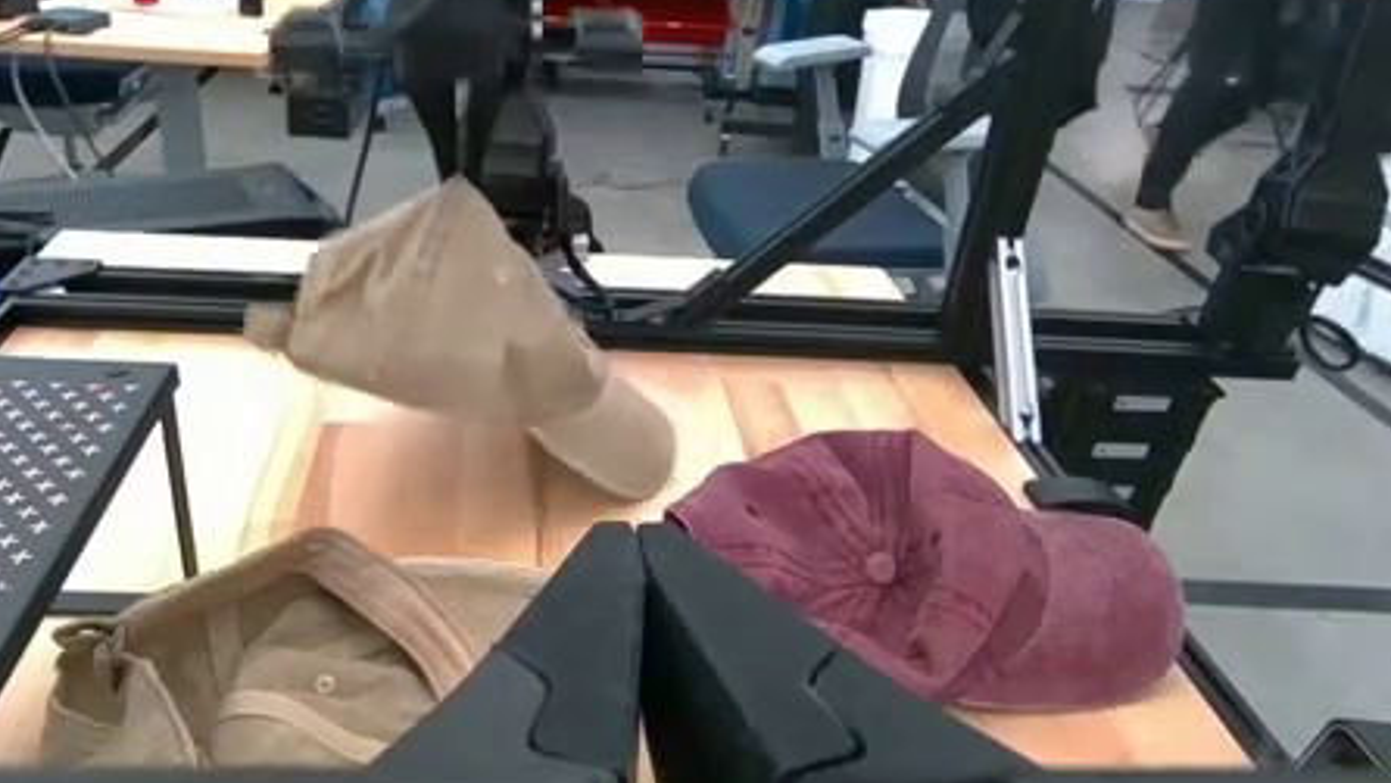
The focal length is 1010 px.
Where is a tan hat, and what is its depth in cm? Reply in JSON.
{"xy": [269, 669], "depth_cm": 44.8}
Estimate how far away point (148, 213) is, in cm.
140.7
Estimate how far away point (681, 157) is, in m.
4.216
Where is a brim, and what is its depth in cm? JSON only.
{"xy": [609, 441], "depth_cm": 62.1}
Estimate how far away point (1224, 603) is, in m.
2.004
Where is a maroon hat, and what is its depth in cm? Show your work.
Pixel: (1002, 606)
Edges: (711, 474), (1166, 669)
Span in the image = √((1166 - 711)² + (669 - 474)²) = 495 px
Actual span ≈ 24.5 cm
Distance from the camera = focal length × actual span / span in the image = 1010 × 24.5 / 495 = 50.0 cm
